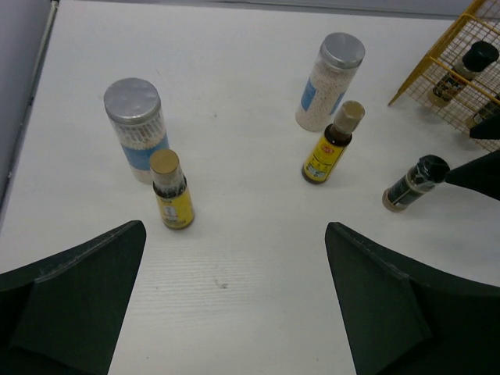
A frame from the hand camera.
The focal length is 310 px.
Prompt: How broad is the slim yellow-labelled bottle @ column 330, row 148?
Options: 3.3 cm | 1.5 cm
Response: 3.3 cm

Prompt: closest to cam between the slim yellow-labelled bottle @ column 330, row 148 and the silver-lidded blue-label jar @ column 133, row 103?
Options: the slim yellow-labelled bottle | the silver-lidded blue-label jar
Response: the silver-lidded blue-label jar

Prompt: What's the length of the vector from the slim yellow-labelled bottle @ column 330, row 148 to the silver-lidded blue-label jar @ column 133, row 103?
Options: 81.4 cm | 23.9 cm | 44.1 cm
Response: 23.9 cm

